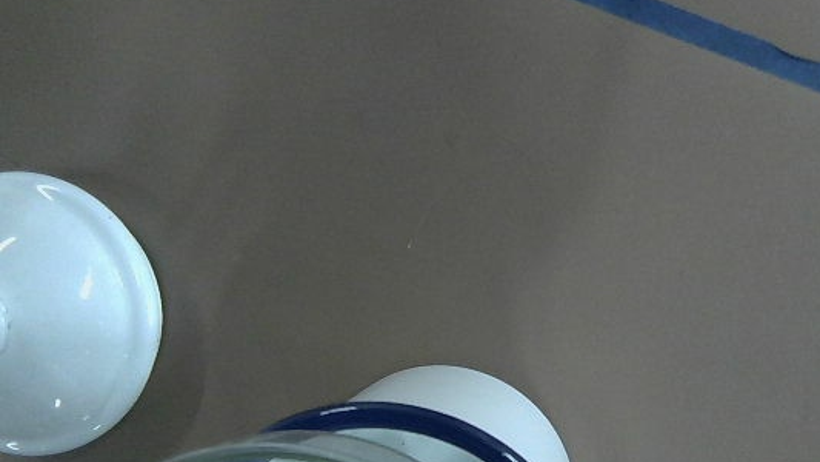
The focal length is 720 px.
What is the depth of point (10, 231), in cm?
25.8
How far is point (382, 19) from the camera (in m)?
0.256
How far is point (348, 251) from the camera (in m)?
0.265
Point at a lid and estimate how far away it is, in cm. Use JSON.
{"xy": [80, 297], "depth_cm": 26.0}
